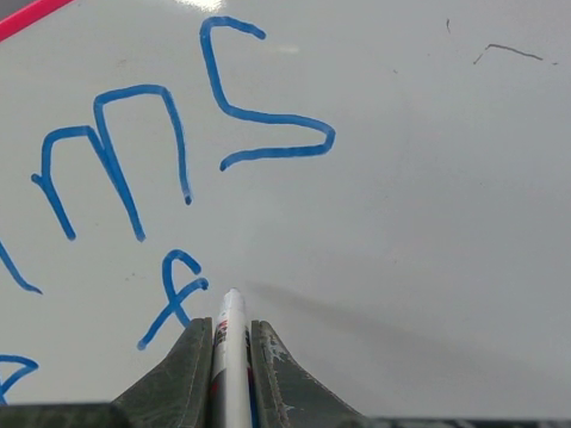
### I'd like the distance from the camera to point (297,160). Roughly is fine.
19 cm or so.

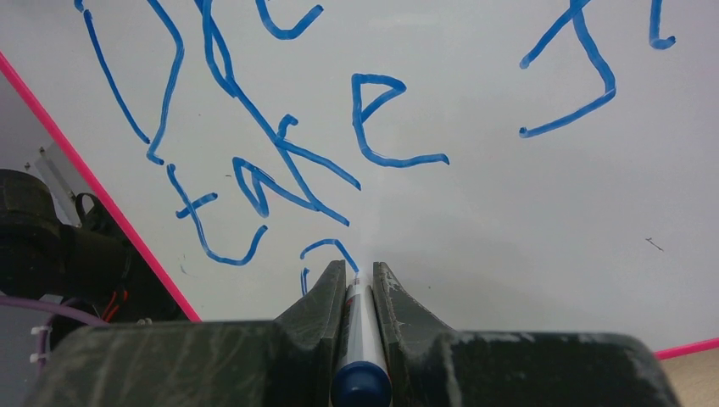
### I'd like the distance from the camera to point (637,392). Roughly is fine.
3 cm or so.

